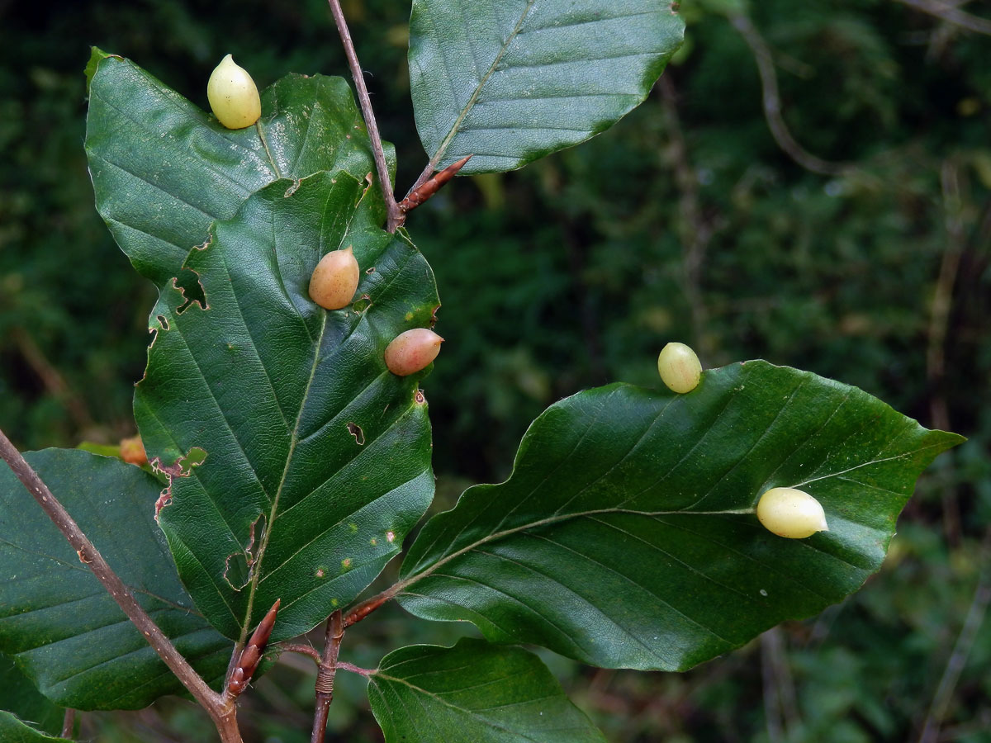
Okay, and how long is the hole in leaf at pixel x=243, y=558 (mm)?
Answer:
10 mm
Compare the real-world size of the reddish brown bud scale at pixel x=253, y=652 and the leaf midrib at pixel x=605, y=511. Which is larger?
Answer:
the leaf midrib
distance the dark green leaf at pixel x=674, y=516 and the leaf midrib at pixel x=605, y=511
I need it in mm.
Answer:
9 mm
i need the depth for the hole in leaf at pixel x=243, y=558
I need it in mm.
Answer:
169 mm
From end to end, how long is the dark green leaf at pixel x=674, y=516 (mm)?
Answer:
78 mm
